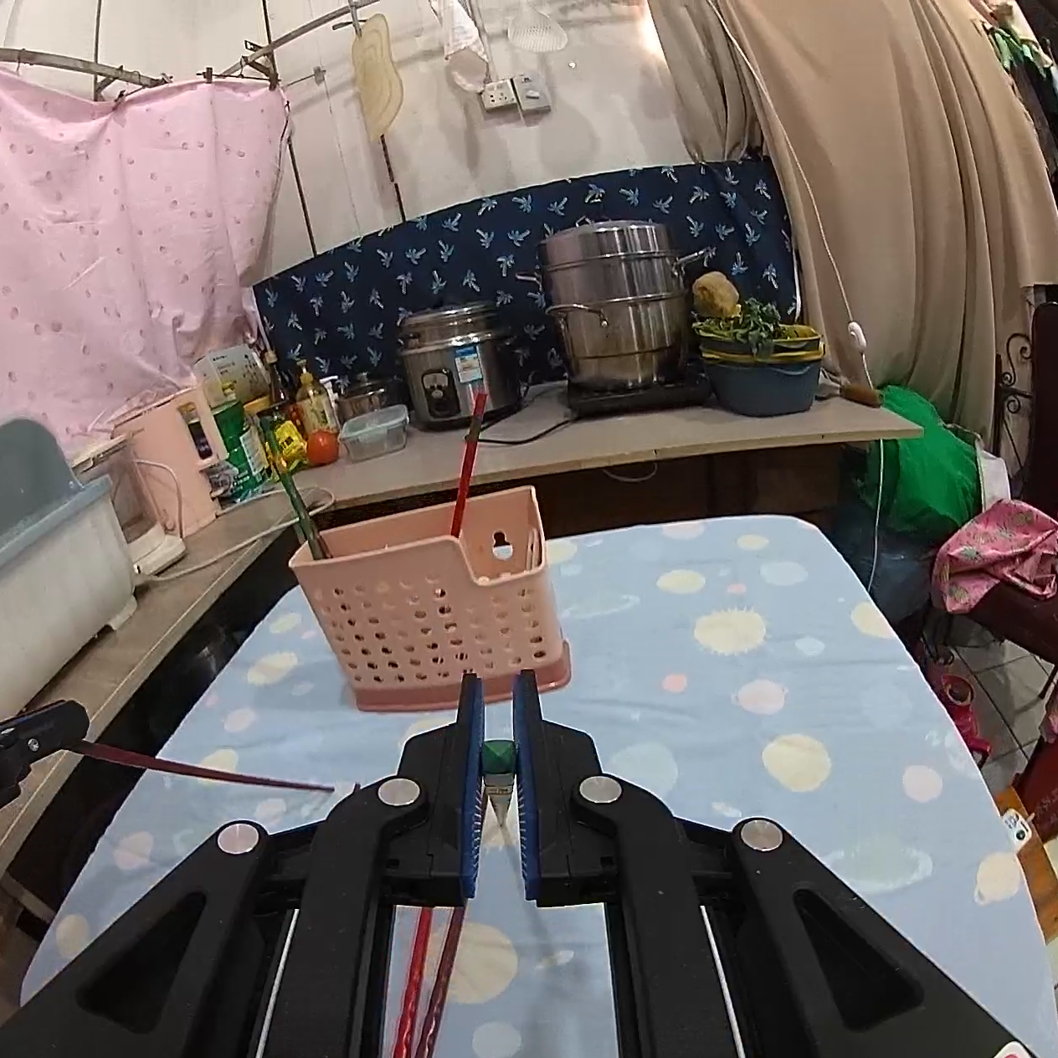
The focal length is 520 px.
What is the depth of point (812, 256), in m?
0.888
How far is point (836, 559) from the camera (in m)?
0.454
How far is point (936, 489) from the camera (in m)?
0.737
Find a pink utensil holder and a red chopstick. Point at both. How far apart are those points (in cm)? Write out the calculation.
Pink utensil holder: pixel (415, 606), depth ≈ 36.7 cm
Red chopstick: pixel (462, 496), depth ≈ 37.9 cm
Offset in the image plane ≈ 8.6 cm
Depth offset = 37.9 − 36.7 = 1.2 cm
Total distance = √(offset in the image plane² + depth offset²) = √(8.6² + 1.2²) = 8.7 cm
